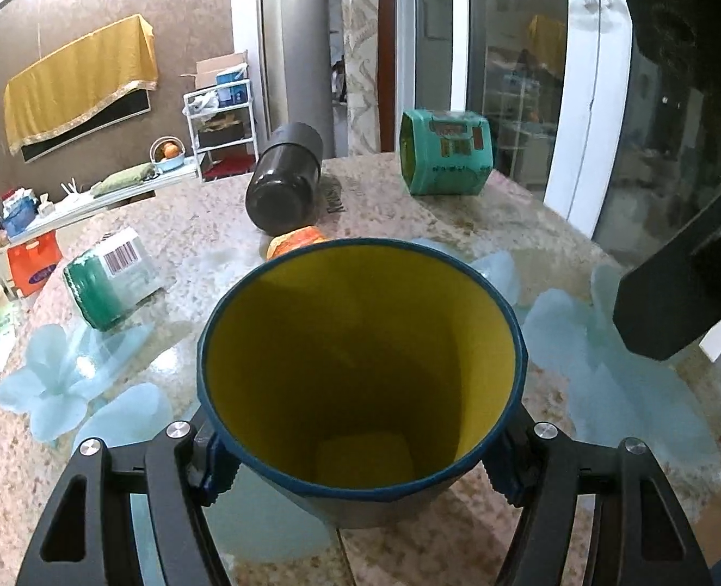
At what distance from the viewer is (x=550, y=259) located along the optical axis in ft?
0.938

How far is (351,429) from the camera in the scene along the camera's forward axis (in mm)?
159

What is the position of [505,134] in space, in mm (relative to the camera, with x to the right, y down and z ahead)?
(924, -1003, 1817)

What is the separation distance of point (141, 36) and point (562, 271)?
2.138m

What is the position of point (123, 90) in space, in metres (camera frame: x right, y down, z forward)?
(-1.340, -1.104, 1.251)

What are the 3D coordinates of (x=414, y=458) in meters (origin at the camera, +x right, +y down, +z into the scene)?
(0.026, 0.080, 0.147)

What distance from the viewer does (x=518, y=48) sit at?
1.433 m

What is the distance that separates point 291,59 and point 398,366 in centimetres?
163.6

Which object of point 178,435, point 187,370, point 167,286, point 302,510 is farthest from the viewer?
point 167,286

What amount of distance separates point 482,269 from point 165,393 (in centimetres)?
26.7

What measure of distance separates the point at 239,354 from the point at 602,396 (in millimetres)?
217

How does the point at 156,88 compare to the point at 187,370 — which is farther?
the point at 156,88

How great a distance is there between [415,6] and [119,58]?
1.613 meters

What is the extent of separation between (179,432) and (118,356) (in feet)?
0.642

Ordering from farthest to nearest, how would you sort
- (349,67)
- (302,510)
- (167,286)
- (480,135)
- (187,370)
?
(349,67) → (480,135) → (167,286) → (187,370) → (302,510)

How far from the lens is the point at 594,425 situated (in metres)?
0.157

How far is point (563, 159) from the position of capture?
2.163 ft

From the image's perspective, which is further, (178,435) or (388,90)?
(388,90)

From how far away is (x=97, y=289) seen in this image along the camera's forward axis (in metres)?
0.202

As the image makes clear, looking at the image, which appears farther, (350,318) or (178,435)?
(350,318)

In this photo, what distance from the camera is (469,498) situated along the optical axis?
138 mm

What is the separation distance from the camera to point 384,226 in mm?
335

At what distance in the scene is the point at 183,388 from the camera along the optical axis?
19.3cm
